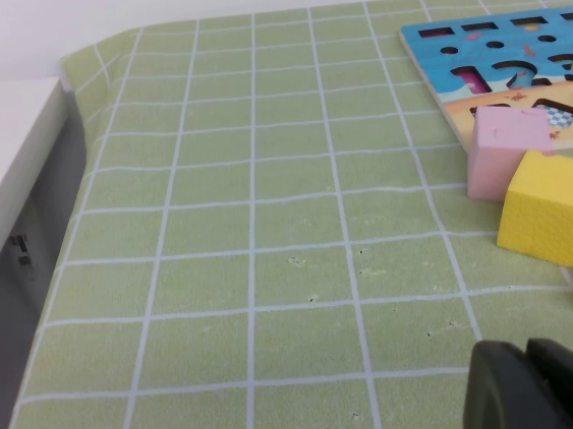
What's the z-distance of pixel (x=351, y=120) from the camera?
=> 41.4cm.
Say which is nearer to the lens: pixel (x=336, y=392) or pixel (x=75, y=313).
=> Pixel (x=336, y=392).
Pixel (x=344, y=31) vs pixel (x=251, y=222): is the first one farther from the camera?
=> Yes.
Estimate depth: pixel (x=168, y=240).
=> 33.1cm.
Less than 10cm between the lens and pixel (x=255, y=189)?
=> No.
What's the as-the-crow-flies distance from pixel (x=168, y=240) to pixel (x=336, y=392)?
=> 13.1cm.
